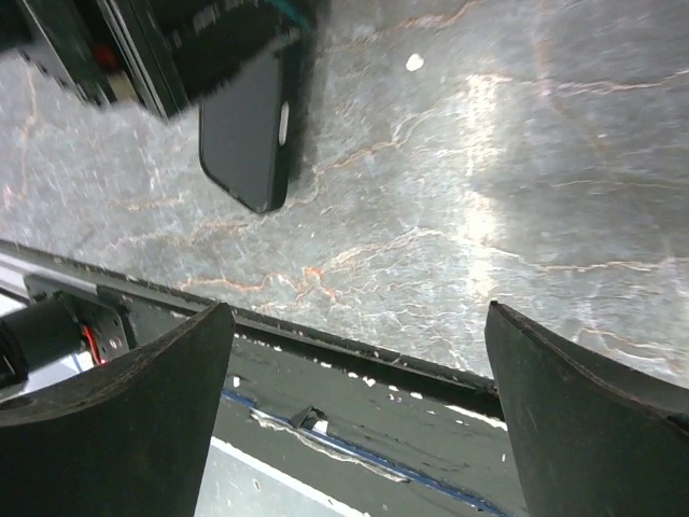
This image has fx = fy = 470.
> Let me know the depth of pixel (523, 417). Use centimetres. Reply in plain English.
Depth: 11.3 centimetres.
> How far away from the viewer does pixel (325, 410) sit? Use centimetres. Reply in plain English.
Approximately 31.4 centimetres.
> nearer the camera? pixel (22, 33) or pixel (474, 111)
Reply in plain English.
Pixel (22, 33), it seems.
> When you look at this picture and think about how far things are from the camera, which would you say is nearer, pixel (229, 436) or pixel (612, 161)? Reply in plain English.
Pixel (612, 161) sits closer.
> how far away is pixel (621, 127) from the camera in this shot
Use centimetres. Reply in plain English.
Looks like 16.3 centimetres.
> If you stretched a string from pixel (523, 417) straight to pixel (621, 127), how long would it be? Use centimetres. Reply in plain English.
Somewhere around 11.5 centimetres.
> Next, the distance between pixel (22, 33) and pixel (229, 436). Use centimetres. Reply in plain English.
Approximately 32.6 centimetres.
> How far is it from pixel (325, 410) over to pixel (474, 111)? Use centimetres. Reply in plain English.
roughly 21.6 centimetres
